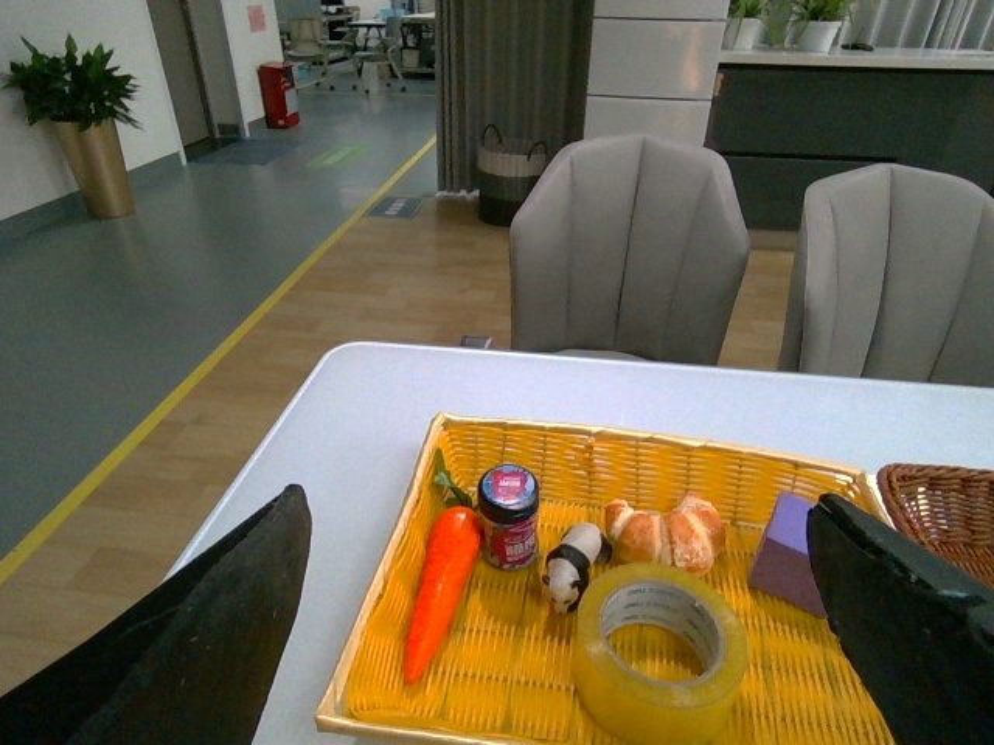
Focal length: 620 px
Does the end effector need a leftward or rightward shift to align with the tape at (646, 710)? -> right
how much further does the gripper need to advance to be level with the yellow tray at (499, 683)
[cm] Just the number. -> 18.4
What left/right and up/down correction puts the yellow tray dead ahead of the jaws, in cm? Just the number. Count right and down as positive. -> (-0.6, 32.1)
wrist camera: gripper needs up or down to point at the tape? -> down
remaining TCP advance to the tape, in cm? Just the number. -> 14.1
